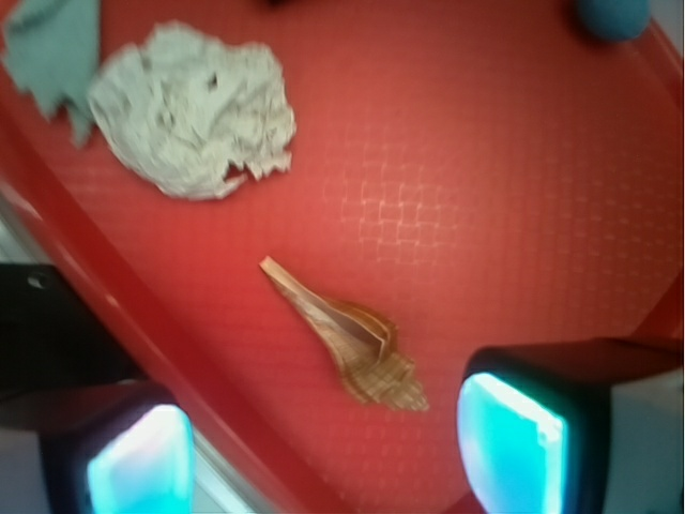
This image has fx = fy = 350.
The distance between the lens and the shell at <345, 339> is 5.4 in.
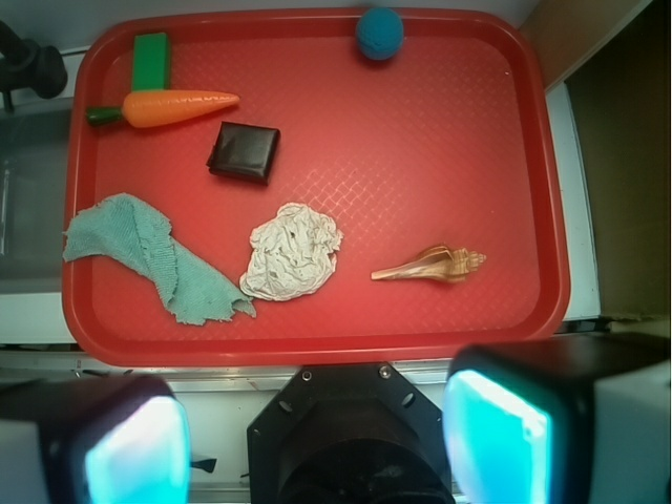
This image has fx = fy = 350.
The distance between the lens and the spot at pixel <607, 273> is 11.3 in.
